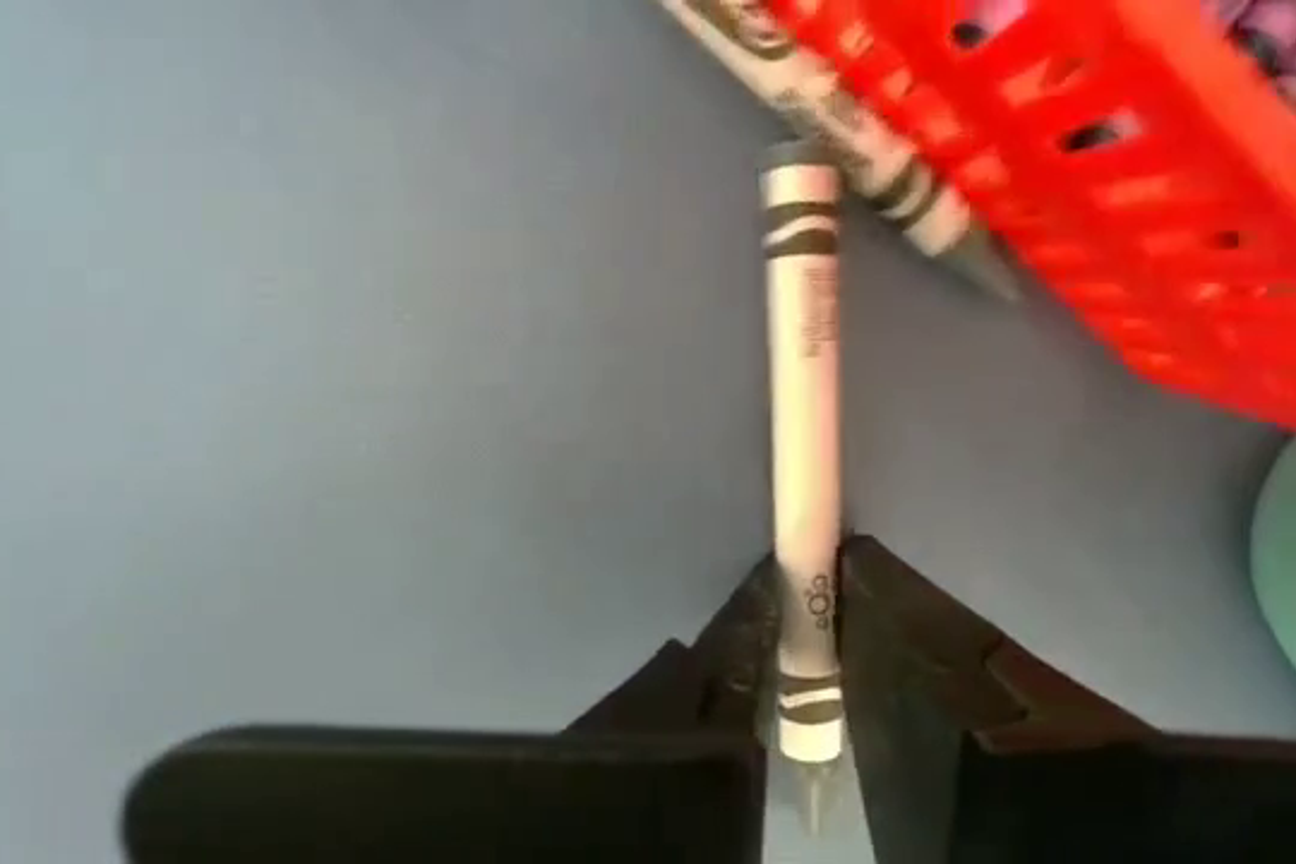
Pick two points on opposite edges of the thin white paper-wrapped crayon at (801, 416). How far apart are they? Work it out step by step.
Real size ≈ 7.8 cm
Endpoints: (800, 142), (803, 761)
Apparent size = √((803 - 800)² + (761 - 142)²) = 619 px
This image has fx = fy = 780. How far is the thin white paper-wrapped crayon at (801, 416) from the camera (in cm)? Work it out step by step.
Distance from the camera = focal length × real size / apparent size = 780 × 7.8 / 619 = 9.8 cm
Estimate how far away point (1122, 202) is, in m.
0.073
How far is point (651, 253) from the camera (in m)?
0.096
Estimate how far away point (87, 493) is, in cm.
8.7
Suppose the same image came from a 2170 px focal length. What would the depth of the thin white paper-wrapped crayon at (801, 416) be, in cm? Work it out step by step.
Distance from the camera = focal length × real size / apparent size = 2170 × 7.8 / 619 = 27.3 cm
